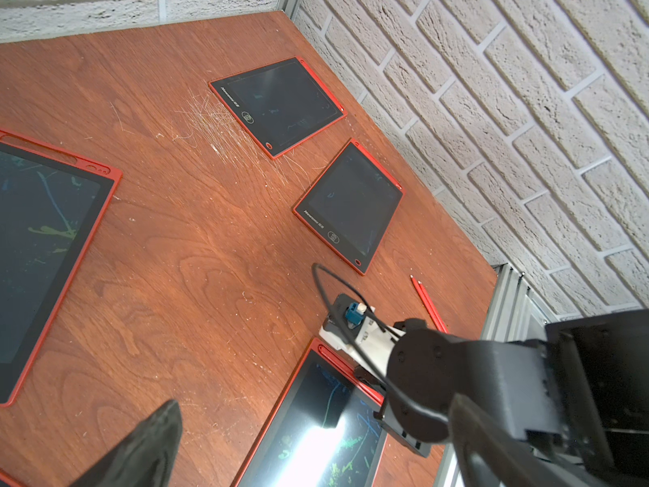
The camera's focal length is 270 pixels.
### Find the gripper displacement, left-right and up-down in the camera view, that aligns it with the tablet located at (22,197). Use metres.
0.281 metres to the left; 0.014 metres up.

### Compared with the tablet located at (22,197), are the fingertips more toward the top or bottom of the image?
Bottom.

